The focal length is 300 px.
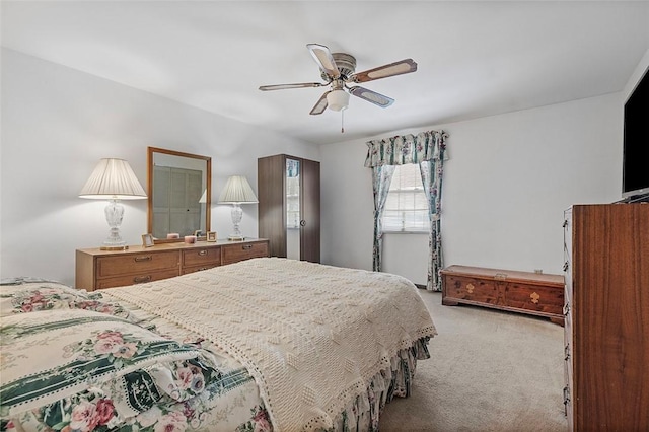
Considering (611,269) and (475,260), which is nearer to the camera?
(611,269)

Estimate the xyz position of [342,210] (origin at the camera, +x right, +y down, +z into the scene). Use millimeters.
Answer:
(336, -106, 5598)

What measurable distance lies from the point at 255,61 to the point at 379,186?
119 inches

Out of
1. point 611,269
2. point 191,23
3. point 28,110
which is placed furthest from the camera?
point 28,110

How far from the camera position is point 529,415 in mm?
1777

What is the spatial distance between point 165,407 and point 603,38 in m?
3.50

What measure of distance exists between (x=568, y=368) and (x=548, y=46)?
238 centimetres

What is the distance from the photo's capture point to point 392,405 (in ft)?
6.15

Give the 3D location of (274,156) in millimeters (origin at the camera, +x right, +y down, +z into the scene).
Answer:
(-743, -878, 4379)

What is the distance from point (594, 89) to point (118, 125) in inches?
202

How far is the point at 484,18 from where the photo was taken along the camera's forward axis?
2.06 metres

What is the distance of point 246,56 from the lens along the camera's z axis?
8.22 feet

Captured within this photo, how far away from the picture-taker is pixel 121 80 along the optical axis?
9.73 feet

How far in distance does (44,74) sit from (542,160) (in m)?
5.41

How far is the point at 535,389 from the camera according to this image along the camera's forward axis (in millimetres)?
2035

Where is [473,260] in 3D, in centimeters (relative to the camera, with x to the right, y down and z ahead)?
(217, 64, 431)

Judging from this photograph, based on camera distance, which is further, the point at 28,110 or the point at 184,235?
the point at 184,235

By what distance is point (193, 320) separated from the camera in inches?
49.9

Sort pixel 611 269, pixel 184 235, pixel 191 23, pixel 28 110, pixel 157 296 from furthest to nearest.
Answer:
pixel 184 235
pixel 28 110
pixel 191 23
pixel 157 296
pixel 611 269

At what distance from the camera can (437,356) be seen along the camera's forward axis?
253cm

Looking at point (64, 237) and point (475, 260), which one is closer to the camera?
point (64, 237)

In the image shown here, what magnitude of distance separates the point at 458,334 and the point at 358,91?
254 cm

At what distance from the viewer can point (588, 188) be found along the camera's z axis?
3.54m
